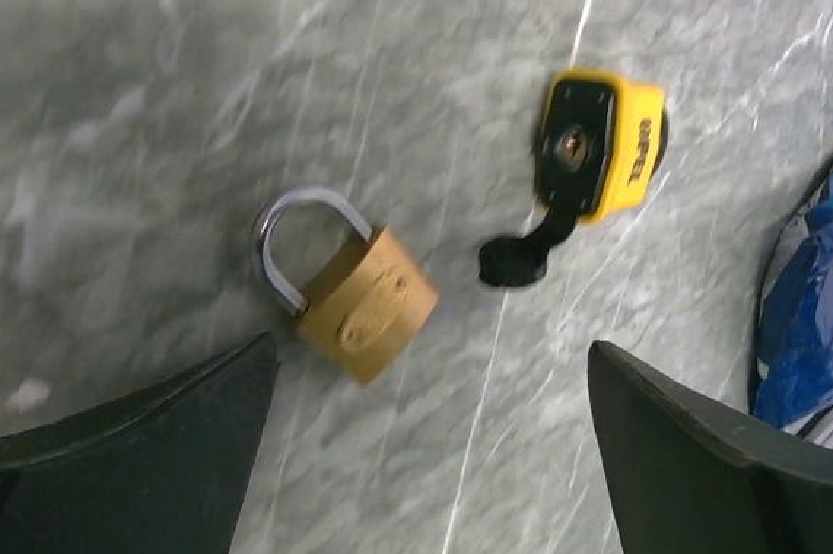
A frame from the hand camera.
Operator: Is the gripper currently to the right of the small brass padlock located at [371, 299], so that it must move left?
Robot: yes
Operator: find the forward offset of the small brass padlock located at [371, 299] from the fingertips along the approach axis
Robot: Depth-wise, along the approach, the small brass padlock located at [371, 299] lies in front of the fingers by 0.014 m.
